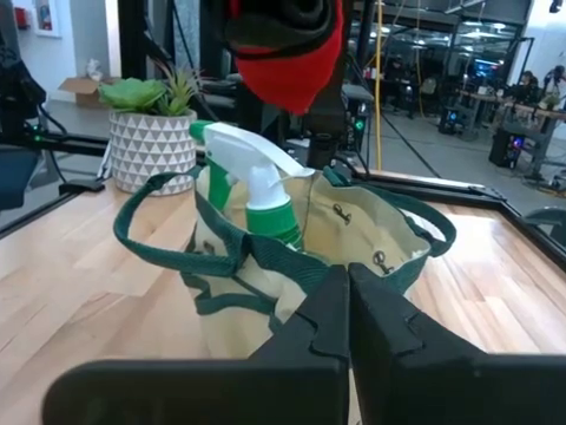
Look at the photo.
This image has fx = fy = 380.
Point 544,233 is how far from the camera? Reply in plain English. Maybe 0.60 metres.
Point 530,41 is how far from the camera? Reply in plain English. Maybe 4.76 metres.
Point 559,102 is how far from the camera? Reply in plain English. Maybe 4.54 metres.
